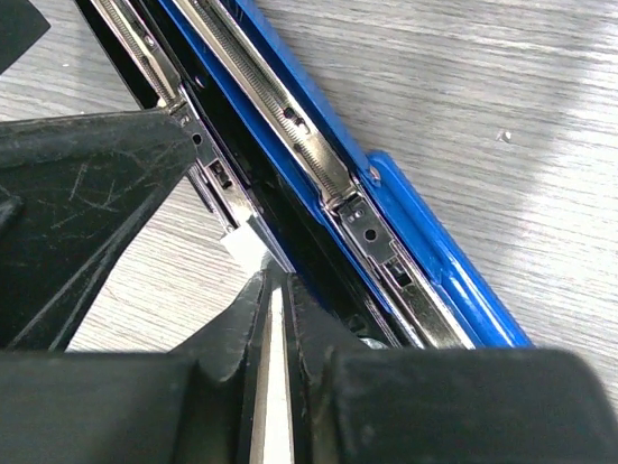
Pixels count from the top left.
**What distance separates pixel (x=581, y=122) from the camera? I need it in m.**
0.145 meters

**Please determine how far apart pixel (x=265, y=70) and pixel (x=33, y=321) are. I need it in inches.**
4.1 inches

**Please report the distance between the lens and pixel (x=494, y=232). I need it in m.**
0.162 meters

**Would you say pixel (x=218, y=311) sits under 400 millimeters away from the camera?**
Yep

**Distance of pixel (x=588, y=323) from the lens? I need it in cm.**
16.1 centimeters

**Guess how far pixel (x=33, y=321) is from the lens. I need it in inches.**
3.3 inches

